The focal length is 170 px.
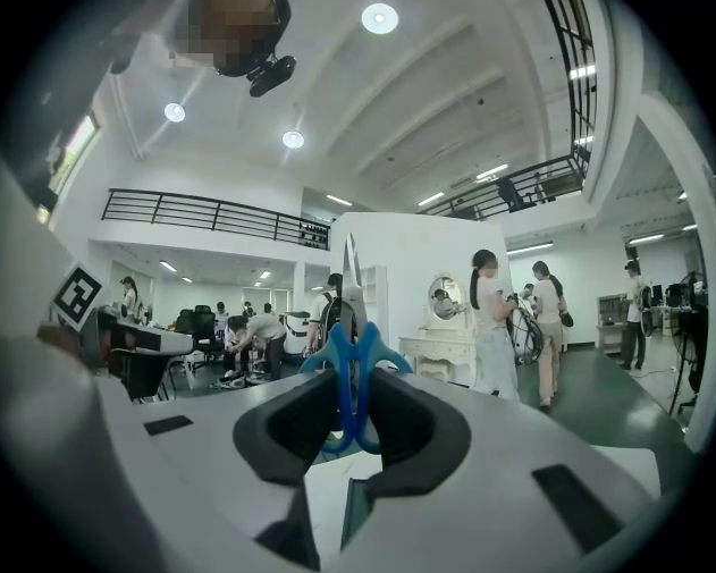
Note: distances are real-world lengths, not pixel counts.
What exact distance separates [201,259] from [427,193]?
28.637ft

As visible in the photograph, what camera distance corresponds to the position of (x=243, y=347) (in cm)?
236.4

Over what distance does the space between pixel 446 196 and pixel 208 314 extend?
28.224 feet

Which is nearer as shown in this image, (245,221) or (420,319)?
(420,319)

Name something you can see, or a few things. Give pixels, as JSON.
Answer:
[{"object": "scissors", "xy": [351, 337]}]

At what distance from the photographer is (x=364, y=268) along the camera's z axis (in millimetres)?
3225

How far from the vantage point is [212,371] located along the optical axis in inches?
88.97

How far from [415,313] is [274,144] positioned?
19.922 ft

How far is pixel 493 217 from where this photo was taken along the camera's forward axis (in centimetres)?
282.3

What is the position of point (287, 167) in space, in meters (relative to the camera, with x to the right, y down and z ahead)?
(-2.284, -3.876, 4.640)

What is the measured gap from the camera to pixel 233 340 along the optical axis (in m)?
2.395

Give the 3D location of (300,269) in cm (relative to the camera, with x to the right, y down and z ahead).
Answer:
(-153.1, -44.8, 437.3)

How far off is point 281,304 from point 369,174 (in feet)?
24.868

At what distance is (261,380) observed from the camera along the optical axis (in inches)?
84.68

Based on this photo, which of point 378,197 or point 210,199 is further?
point 378,197

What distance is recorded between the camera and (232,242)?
11.274ft

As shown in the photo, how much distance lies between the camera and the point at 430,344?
6.127 ft

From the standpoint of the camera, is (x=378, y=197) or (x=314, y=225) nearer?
(x=314, y=225)
